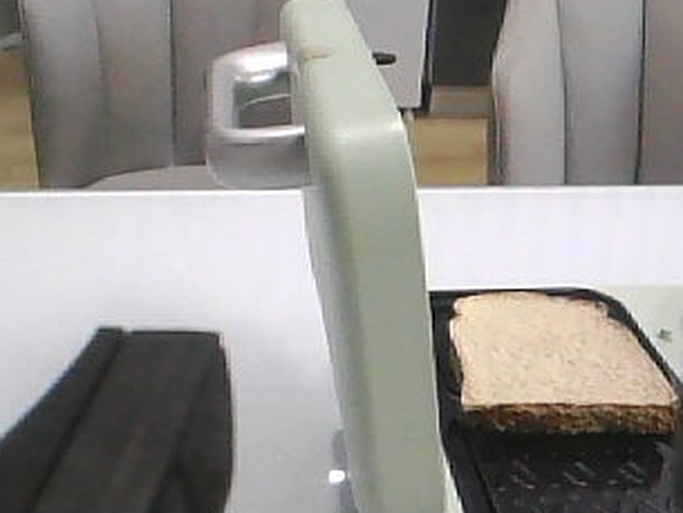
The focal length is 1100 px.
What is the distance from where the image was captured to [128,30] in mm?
1701

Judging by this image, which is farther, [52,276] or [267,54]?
[52,276]

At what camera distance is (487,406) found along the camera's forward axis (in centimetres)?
52.0

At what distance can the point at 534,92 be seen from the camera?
53.55 inches

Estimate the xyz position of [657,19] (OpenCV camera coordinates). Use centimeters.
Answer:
(42.6, -32.0, 143.3)

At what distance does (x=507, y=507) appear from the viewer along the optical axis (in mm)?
483

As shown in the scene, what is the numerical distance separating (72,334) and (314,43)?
333 mm

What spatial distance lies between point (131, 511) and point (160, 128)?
1.729 m

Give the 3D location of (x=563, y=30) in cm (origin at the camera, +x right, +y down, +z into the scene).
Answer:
(28.9, -29.5, 140.0)

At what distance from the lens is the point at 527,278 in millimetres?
812

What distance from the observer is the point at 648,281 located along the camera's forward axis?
0.817 metres

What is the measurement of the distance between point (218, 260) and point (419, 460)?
44.9 cm

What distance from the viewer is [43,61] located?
1.592 metres

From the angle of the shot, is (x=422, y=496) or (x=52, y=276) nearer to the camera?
(x=422, y=496)

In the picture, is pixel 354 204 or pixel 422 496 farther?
pixel 422 496

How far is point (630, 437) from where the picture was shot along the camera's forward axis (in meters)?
0.529

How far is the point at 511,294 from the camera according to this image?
25.28 inches

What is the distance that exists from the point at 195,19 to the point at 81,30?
188 mm

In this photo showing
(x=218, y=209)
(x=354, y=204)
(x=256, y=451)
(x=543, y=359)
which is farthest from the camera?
(x=218, y=209)

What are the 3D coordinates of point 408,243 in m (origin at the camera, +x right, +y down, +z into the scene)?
(0.022, -0.004, 0.360)

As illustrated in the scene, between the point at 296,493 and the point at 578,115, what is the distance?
38.10 inches

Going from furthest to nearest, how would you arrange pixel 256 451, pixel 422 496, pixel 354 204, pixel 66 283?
pixel 66 283 > pixel 256 451 > pixel 422 496 > pixel 354 204

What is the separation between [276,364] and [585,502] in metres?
0.256
